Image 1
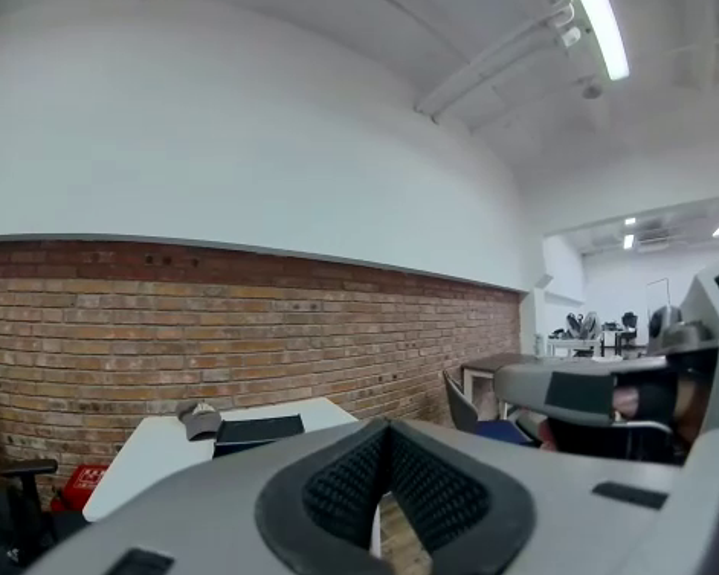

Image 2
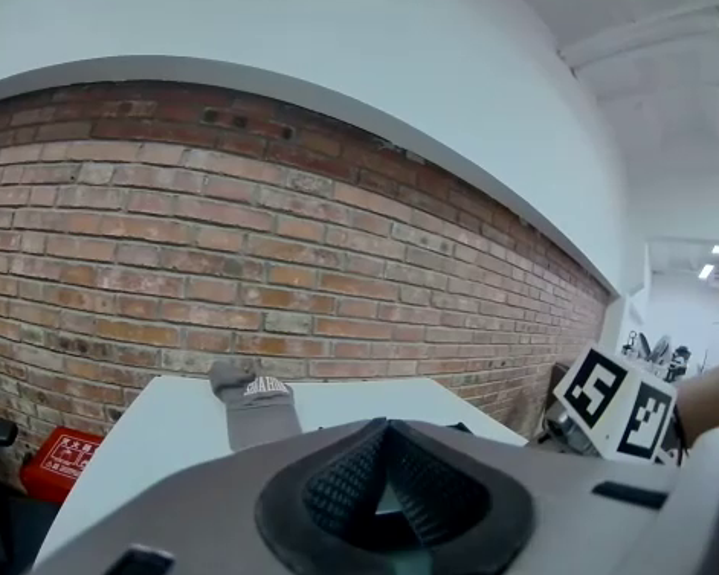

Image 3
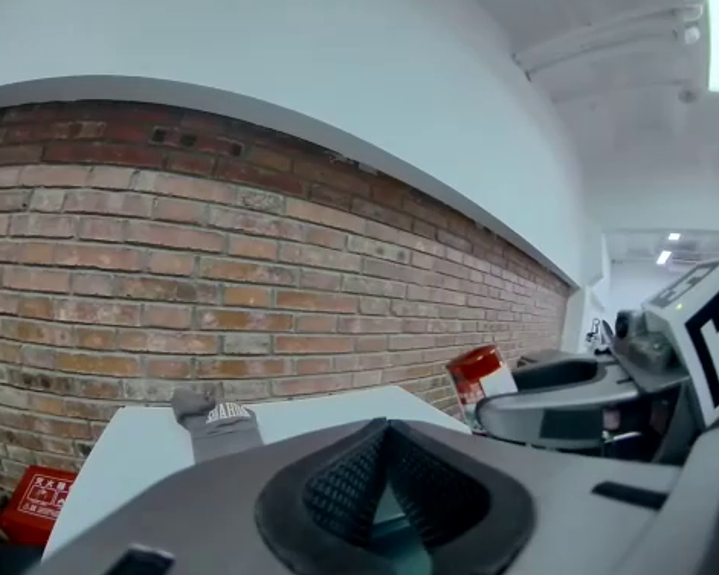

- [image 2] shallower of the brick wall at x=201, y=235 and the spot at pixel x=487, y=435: spot at pixel x=487, y=435
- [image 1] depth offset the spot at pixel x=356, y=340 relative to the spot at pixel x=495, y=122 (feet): -2.4
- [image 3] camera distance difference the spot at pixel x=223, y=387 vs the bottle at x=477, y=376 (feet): 1.2
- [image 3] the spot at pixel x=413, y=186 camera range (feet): 2.5
